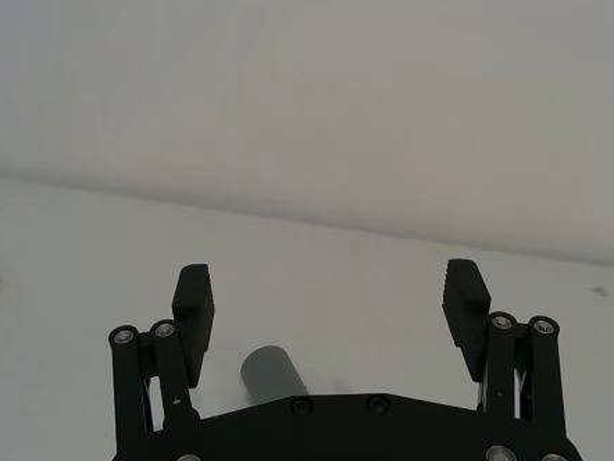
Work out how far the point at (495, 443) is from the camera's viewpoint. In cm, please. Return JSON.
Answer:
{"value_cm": 10.8}
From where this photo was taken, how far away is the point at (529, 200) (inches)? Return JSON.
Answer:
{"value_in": 17.1}
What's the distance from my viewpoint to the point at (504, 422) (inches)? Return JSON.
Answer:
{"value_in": 4.5}
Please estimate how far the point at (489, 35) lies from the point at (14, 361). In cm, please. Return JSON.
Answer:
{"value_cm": 38.3}
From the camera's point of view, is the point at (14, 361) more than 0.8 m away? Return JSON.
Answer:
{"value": false}
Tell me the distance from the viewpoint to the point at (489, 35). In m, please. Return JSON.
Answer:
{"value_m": 0.379}
